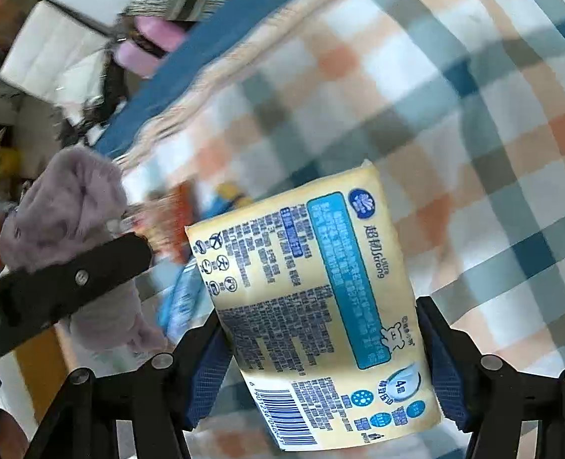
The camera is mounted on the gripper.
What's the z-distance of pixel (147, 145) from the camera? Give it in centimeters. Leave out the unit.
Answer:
31.6
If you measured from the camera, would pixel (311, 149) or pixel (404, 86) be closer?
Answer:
pixel (404, 86)
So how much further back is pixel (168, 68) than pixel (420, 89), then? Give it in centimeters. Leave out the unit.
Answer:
13.8
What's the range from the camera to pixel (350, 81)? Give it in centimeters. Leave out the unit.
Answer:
20.7
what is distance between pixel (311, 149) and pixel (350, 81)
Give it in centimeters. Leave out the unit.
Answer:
6.0
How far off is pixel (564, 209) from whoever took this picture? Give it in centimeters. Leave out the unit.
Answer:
15.2
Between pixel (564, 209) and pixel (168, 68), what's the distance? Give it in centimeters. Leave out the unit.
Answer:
42.5
